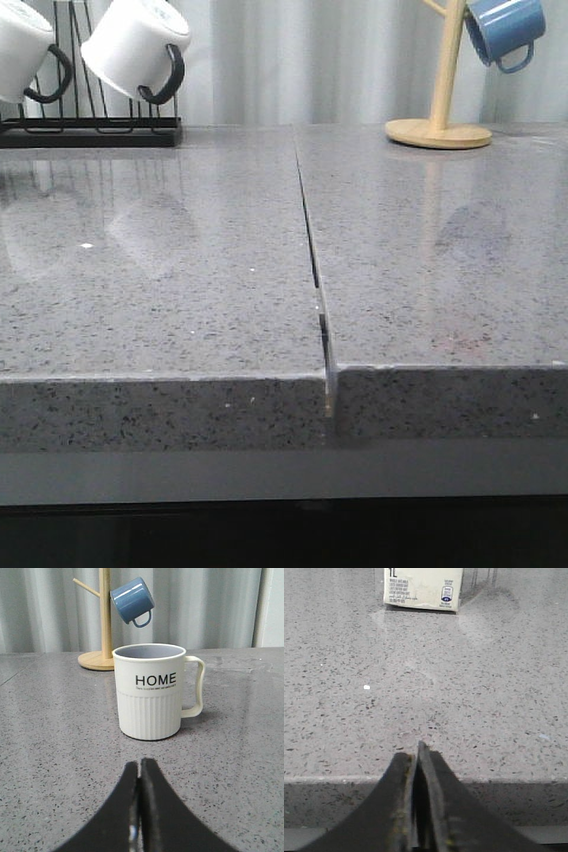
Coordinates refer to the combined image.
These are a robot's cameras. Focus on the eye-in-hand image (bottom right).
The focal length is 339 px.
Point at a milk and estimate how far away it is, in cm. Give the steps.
Pixel: (424, 577)
Edges: (384, 578), (460, 578)
Apparent size = 460 - 384 = 76 px
True size ≈ 7.1 cm
Distance from the camera = focal length × true size / apparent size = 339 × 7.1 / 76 = 31.7 cm
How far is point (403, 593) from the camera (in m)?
0.327
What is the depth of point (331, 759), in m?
0.175
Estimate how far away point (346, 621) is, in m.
0.314
